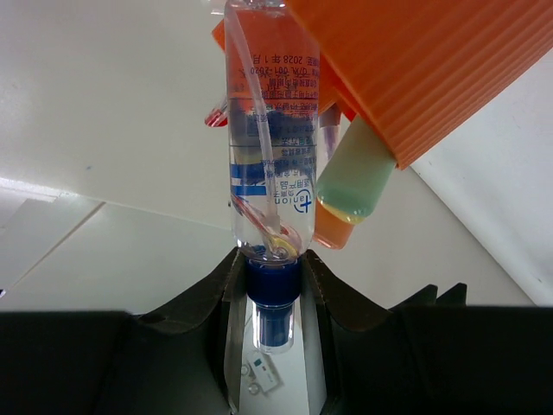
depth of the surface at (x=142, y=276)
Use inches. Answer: 41.9
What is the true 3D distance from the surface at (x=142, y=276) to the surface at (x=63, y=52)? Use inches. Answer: 30.0
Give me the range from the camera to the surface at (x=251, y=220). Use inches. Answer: 4.7
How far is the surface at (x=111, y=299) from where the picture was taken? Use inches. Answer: 42.4
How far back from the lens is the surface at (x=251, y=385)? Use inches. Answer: 85.5
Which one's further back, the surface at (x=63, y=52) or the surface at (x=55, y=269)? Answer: surface at (x=55, y=269)
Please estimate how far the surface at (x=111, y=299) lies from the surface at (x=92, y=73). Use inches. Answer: 31.8
